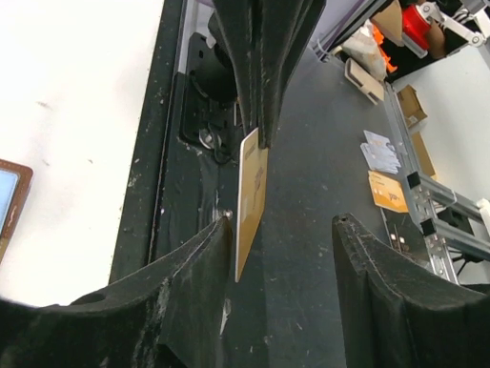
From the viewpoint of someone looking back toward the camera, is the grey credit card @ (4, 179) on their left or right?
right
If my eyes are on the tan-gold credit card @ (254, 157) and I'm where the camera is, should I glance left or right to spot the grey credit card @ (4, 179)?
left
